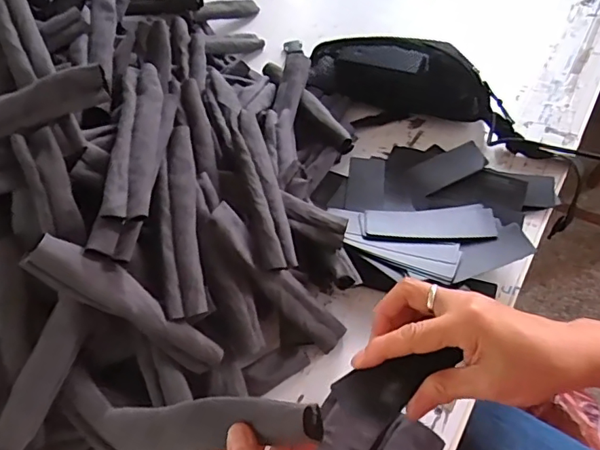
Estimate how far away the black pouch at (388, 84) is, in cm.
74.7
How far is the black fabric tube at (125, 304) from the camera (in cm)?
44.3
